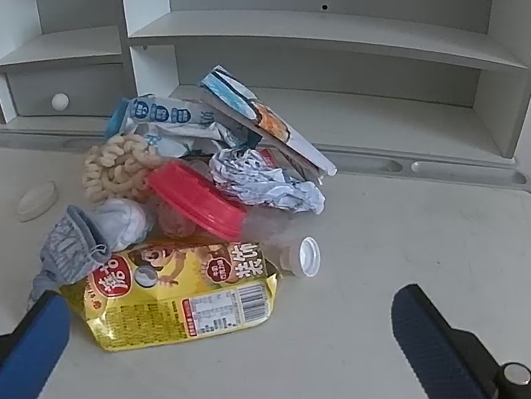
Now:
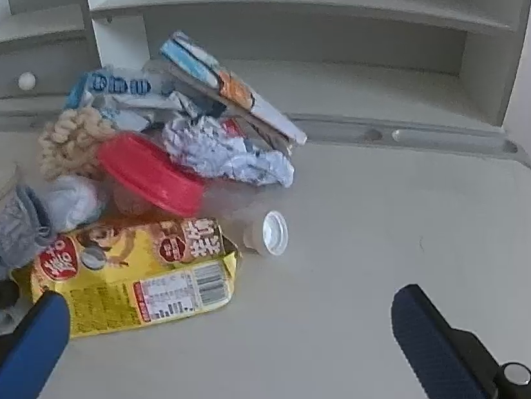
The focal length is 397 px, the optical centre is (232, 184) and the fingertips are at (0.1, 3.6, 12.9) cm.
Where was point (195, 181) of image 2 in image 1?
[239, 207]
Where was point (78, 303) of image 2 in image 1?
[127, 318]
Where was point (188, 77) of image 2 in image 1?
[228, 109]
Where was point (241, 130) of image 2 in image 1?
[275, 160]
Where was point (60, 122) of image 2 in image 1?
[107, 147]
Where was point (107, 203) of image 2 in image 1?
[153, 225]
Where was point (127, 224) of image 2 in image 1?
[176, 246]
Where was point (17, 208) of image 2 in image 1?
[70, 228]
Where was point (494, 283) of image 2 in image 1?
[505, 302]
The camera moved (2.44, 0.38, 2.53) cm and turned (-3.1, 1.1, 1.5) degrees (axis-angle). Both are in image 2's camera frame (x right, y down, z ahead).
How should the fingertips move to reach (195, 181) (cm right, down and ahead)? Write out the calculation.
In image 1: (239, 207)
Lens distortion: small
Corrected for the turn = (239, 207) rotated by (3.1, -1.1, -1.5) degrees = (232, 185)
Shift in x = 232 − 195 = 37 px
Pixels from centre = 232 − 232 = 0 px
Depth = (focal length × move right − pixels from centre × move ahead) ÷ shift = (397 × 2.44 − 0 × 2.53) ÷ 37 = (968.68 − 0) ÷ 37 = 968.68 ÷ 37 = 26.2 cm
Right of the camera = (x − centre x) × depth ÷ focal length = (195 − 232) × 26.2 ÷ 397 = -2.4 cm
Down from the camera = (y − centre y) × depth ÷ focal length = (181 − 184) × 26.2 ÷ 397 = -0.2 cm
Offset = (right, down, depth) − fingertips = (-2.4, -0.2, 26.2) − (0.1, 3.6, 12.9) = (-2.5, -3.8, 13.3) cm
Between the fingers? no
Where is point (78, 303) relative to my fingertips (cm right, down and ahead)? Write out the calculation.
In image 1: (127, 318)
Lens distortion: too large to triangulate
Depth by eye ≈ 23.2 cm
Right of the camera ≈ -9.9 cm
Down from the camera ≈ 7.6 cm
Offset = (right, down, depth) − fingertips = (-9.9, 7.6, 23.2) − (0.1, 3.6, 12.9) = (-10.0, 4.0, 10.3) cm
Between the fingers? no
